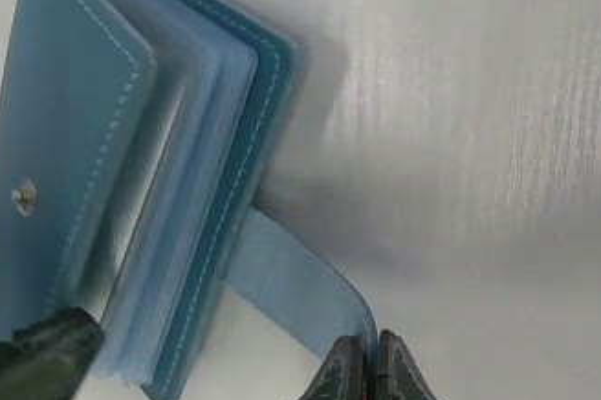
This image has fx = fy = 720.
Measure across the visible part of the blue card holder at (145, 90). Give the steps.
True size ≈ 9.9 cm
Opposite edges: (146, 391), (232, 7)
Apparent size = √((232 − 146)² + (391 − 7)²) = 394 px
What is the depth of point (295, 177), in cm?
17.2
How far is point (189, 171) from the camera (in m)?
0.157
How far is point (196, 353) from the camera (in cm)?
19.9
